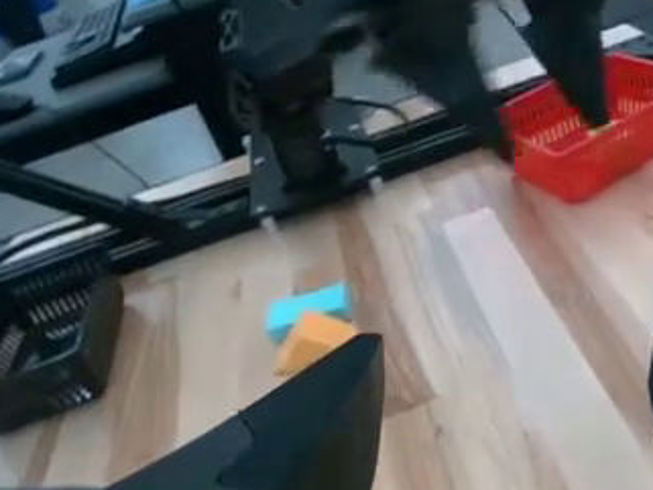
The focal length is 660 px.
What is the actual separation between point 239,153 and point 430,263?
2.058 ft

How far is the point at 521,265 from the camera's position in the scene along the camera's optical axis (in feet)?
1.537

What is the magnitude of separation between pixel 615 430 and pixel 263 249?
37.1cm

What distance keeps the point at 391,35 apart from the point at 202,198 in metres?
0.456

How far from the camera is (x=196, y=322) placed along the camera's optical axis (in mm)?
564

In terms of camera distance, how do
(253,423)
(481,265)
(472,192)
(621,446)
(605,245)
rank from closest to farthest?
(253,423) < (621,446) < (605,245) < (481,265) < (472,192)

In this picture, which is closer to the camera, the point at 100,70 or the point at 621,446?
the point at 621,446

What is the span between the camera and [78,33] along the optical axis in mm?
1272

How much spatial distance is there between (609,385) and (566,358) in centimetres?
3.4

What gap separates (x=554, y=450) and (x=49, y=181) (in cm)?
48.7

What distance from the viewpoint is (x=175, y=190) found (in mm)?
778

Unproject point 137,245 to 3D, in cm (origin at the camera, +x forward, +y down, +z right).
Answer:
(66.4, 0.0, -17.1)

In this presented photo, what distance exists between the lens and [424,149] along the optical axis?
637mm

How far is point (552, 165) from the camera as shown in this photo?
1.577 feet

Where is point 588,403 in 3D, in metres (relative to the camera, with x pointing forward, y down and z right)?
(0.351, 0.089, 0.147)

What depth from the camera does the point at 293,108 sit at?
0.593 metres

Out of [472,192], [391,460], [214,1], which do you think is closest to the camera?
[391,460]

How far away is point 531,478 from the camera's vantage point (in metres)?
0.329

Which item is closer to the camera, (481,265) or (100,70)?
(481,265)

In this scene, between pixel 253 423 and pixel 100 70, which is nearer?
pixel 253 423

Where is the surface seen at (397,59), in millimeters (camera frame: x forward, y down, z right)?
(292, -82, 32)

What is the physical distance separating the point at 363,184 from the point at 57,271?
0.277 metres

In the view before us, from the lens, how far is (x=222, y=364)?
506mm
